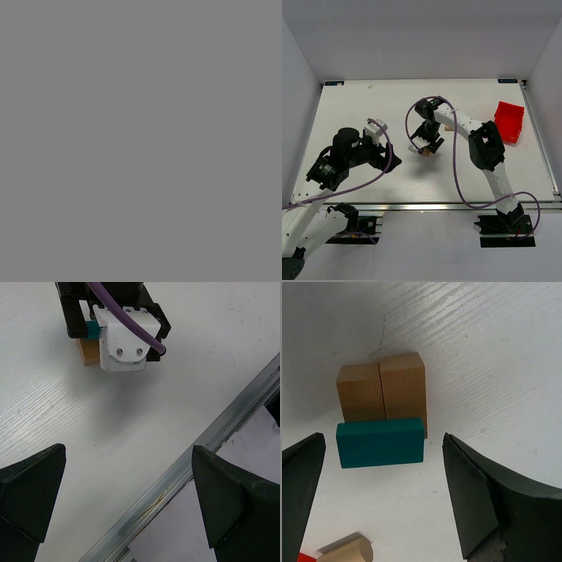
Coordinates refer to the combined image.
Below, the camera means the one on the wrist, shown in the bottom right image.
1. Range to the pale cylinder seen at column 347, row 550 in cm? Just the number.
23.4
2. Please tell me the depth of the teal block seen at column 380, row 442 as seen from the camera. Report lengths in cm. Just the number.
14.5
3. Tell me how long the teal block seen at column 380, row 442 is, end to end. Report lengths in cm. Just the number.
4.9
